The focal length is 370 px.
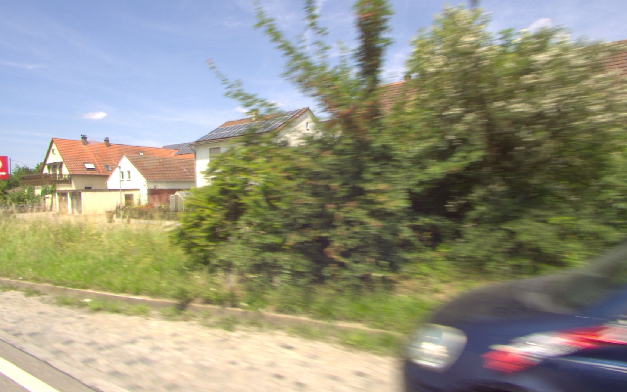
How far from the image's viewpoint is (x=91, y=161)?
5073 centimetres

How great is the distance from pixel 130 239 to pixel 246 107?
3830 millimetres

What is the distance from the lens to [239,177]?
5.39 meters

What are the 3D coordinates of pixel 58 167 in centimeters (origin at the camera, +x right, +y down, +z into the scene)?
(-3433, -373, 4996)

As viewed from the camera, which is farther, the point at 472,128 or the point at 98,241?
the point at 98,241

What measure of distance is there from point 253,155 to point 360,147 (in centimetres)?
171

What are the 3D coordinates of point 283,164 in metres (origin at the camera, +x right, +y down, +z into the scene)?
(-0.44, -0.44, 5.41)

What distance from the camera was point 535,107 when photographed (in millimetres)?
4221

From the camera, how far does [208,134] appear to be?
1434 inches

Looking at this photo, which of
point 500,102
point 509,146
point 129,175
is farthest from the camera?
point 129,175

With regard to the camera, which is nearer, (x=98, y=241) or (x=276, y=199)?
(x=276, y=199)

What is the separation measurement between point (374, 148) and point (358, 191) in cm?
57

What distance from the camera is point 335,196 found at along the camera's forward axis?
468 cm

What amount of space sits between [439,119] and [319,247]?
2.46 m

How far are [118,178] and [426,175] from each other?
1853 inches

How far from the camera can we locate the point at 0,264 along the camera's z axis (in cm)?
686

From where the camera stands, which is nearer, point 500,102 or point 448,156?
point 500,102

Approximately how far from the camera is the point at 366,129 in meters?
4.42

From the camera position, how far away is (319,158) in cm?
476

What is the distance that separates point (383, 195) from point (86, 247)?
660 centimetres

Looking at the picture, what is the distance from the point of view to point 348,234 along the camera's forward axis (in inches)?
181

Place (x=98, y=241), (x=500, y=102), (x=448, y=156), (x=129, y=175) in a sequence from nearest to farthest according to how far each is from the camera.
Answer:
(x=500, y=102) < (x=448, y=156) < (x=98, y=241) < (x=129, y=175)

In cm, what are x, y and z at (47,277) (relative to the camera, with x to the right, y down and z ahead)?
(-446, 132, 623)
